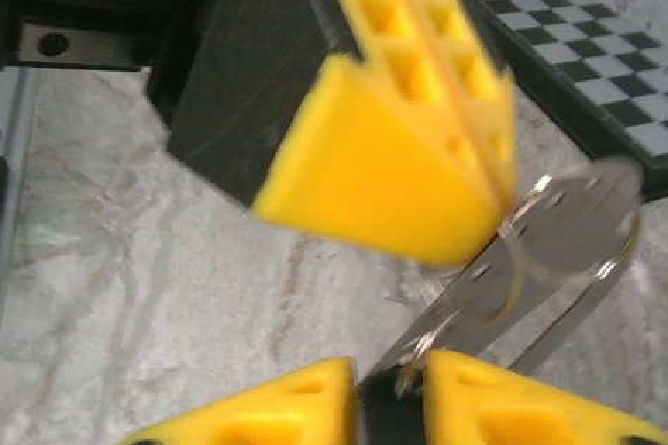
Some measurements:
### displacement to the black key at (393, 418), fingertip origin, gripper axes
Right: 0.1 centimetres, then down: 1.1 centimetres, then forward: 0.2 centimetres.

